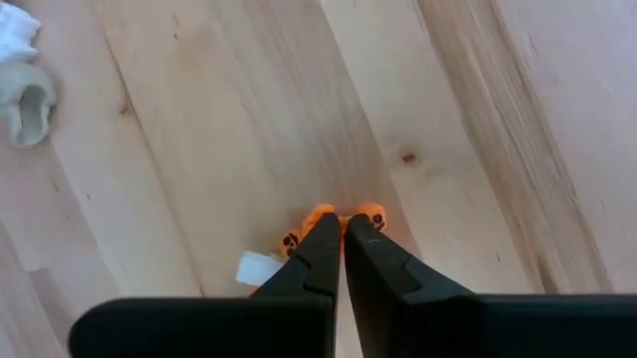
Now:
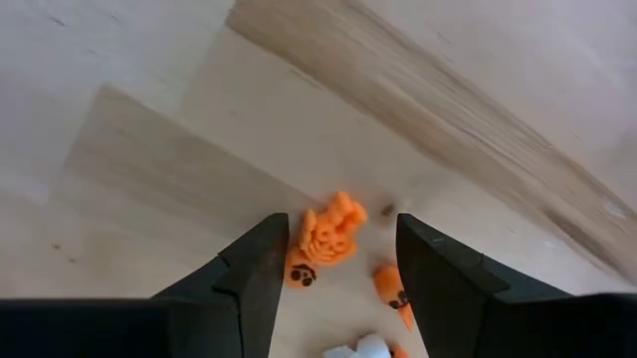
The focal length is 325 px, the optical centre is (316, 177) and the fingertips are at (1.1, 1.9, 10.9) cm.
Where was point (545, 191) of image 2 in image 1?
[549, 240]
